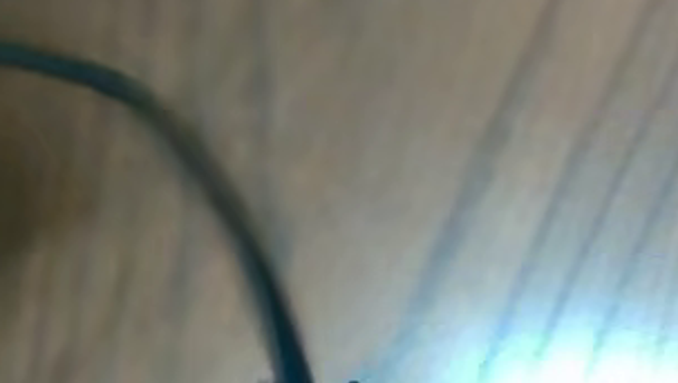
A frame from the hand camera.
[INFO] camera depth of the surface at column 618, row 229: 20 cm
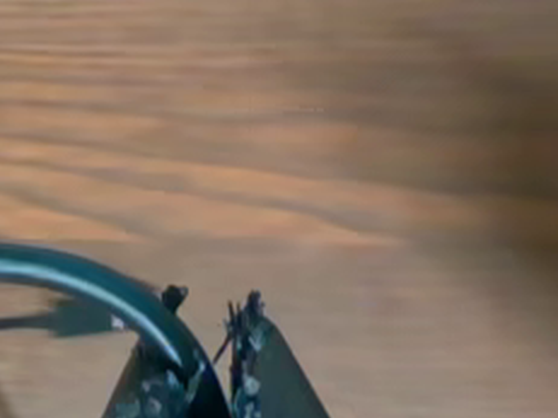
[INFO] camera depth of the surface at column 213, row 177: 33 cm
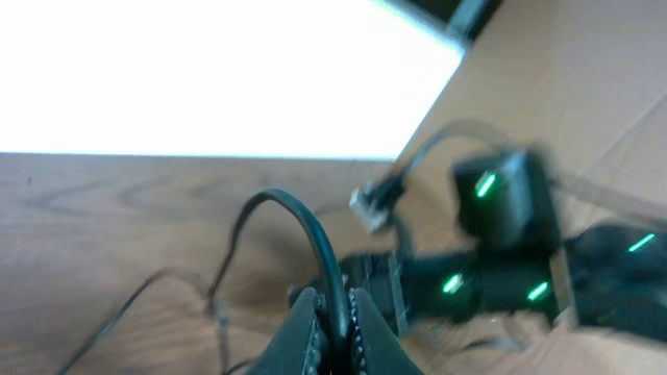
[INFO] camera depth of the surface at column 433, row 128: 101 cm
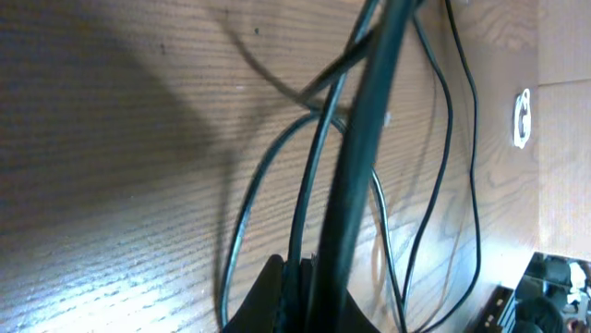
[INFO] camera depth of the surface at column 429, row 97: 29 cm
